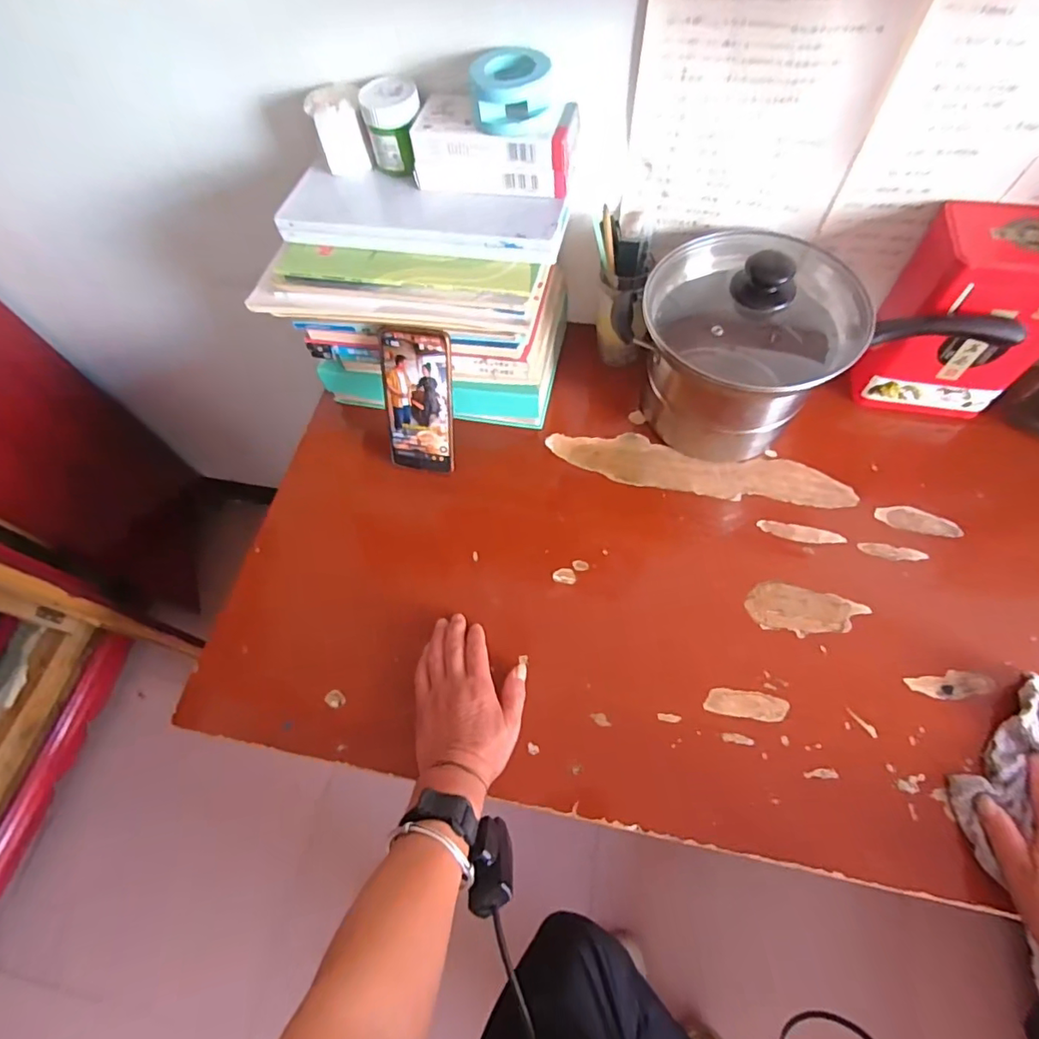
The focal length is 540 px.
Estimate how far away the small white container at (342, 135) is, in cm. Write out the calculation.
Edges: (328, 84), (347, 177)
True size across the view ≈ 9.6 cm
Size in pixels = √((347 - 328)² + (177 - 84)²) = 95 px
Depth = focal length × true size / size in pixels = 540 × 9.6 / 95 = 54.6 cm
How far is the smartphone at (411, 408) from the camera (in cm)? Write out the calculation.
Edges: (414, 329), (421, 468)
True size across the view ≈ 15.4 cm
Size in pixels = √((421 - 414)² + (468 - 329)²) = 139 px
Depth = focal length × true size / size in pixels = 540 × 15.4 / 139 = 59.8 cm
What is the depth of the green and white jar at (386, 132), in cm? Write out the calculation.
Edges: (389, 75), (389, 175)
True size across the view ≈ 9.8 cm
Size in pixels = 175 - 75 = 100 px
Depth = focal length × true size / size in pixels = 540 × 9.8 / 100 = 52.9 cm
